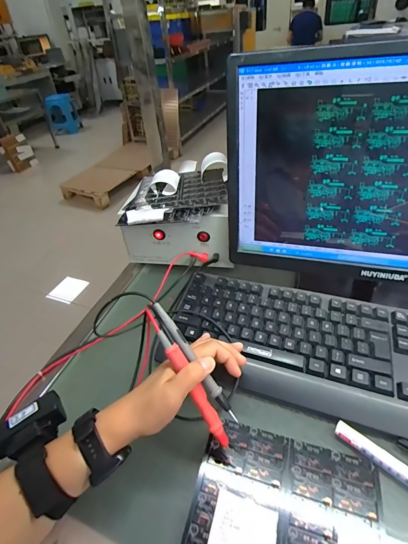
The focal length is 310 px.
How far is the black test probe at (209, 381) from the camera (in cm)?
32.5
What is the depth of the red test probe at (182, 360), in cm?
31.9
